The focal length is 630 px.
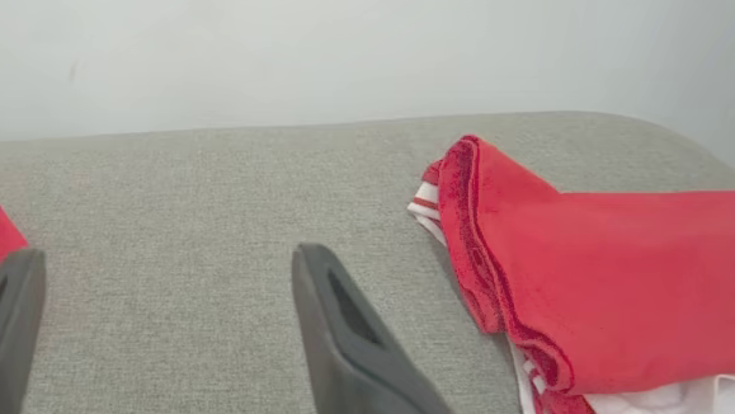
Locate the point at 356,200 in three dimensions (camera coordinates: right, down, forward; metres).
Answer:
(-0.007, -0.004, 0.364)

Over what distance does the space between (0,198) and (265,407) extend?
219 mm

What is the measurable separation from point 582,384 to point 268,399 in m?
0.110

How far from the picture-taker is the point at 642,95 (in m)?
0.681

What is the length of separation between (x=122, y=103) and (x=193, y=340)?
386mm

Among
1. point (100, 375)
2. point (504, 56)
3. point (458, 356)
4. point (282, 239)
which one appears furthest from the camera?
point (504, 56)

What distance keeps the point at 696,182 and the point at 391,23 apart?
0.903 feet

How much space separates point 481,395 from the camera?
0.256 metres

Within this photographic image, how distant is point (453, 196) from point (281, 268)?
90 mm

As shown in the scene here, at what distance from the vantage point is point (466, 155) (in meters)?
0.325

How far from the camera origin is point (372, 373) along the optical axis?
0.275ft

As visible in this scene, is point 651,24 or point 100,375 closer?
point 100,375

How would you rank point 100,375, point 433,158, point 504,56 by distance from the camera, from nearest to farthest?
1. point 100,375
2. point 433,158
3. point 504,56

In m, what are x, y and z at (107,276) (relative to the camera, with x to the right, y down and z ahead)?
(-0.124, 0.033, 0.280)

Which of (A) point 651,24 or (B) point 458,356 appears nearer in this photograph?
(B) point 458,356

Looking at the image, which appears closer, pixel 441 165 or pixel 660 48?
pixel 441 165

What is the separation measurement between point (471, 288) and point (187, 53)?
1.259 ft

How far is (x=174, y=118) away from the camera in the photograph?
0.585 m

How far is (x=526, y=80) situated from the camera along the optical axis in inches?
25.43

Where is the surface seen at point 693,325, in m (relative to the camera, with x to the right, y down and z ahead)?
(0.118, 0.045, 0.263)

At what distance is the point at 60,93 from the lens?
546 mm

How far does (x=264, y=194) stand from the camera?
360 millimetres

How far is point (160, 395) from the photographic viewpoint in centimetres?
22.9
